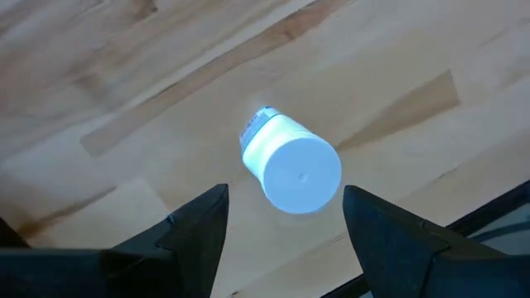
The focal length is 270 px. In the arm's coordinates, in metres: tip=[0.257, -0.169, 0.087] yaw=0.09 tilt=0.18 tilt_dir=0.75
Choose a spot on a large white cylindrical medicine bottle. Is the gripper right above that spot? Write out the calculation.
Large white cylindrical medicine bottle: pixel (289, 161)
Going straight down, the gripper lands at: (282, 182)
Gap right in the image ~ 0.002 m
Gap up in the image ~ 0.010 m
Image right, in the arm's axes = (cos(yaw), sin(yaw)) = (cos(0.09), sin(0.09)) = (0.996, 0.090)
Image up, in the arm's axes = (-sin(yaw), cos(yaw)) = (-0.090, 0.996)
Move = gap right * image right + gap up * image up = 0.002 * (0.996, 0.090) + 0.010 * (-0.090, 0.996) = (0.001, 0.010) m
Goal = tip + move = (0.257, -0.169) + (0.001, 0.010) = (0.258, -0.159) m
Distance to move = sqrt(0.001**2 + 0.010**2) = 0.010 m
Lined up (within 0.02 m)? 0.010 < 0.02, so yes
